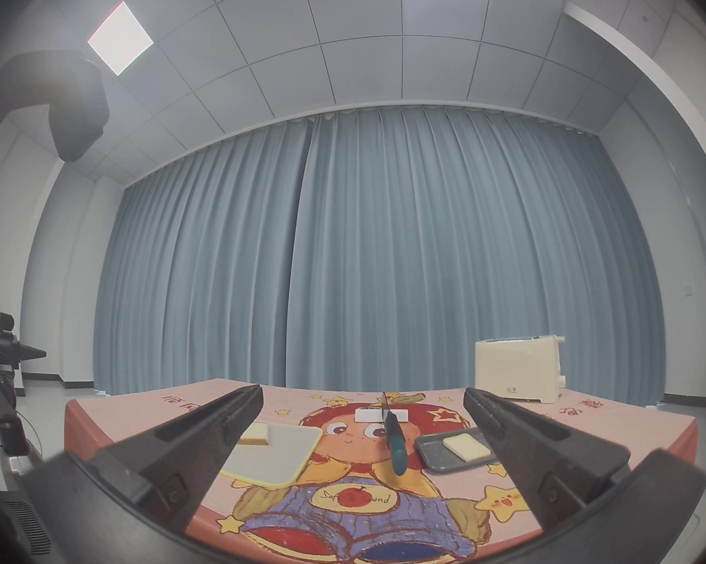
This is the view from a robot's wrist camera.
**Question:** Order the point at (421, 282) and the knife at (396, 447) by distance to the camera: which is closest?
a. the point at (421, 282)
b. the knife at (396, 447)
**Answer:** b

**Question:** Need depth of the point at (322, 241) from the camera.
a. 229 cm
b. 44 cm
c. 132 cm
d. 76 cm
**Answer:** c

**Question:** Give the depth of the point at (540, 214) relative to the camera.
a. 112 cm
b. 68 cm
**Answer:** a

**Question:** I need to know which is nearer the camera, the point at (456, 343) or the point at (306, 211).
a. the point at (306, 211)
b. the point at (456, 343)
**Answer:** b

